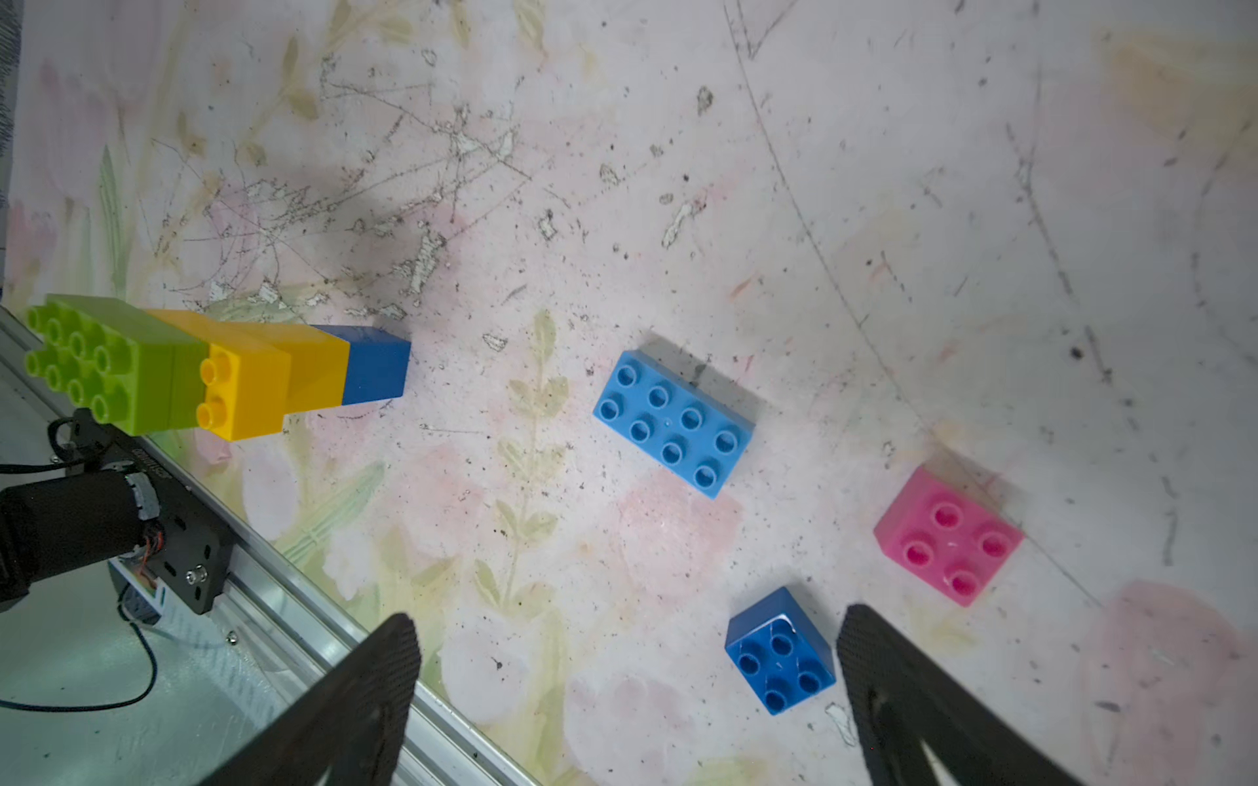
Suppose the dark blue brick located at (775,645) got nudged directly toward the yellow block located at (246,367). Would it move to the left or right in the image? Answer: left
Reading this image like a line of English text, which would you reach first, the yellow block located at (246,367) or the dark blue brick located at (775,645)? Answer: the yellow block
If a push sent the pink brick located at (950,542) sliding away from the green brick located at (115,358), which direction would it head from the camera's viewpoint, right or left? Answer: right
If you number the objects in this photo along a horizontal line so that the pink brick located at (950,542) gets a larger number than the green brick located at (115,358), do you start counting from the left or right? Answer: left
